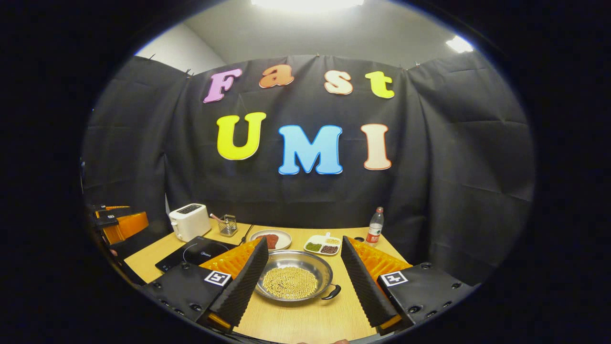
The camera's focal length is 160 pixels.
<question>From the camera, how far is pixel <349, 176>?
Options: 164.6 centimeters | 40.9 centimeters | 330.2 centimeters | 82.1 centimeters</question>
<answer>82.1 centimeters</answer>
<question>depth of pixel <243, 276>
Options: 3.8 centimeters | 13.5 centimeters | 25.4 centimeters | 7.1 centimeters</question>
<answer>7.1 centimeters</answer>
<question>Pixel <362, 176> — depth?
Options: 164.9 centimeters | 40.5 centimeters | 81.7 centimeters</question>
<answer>81.7 centimeters</answer>
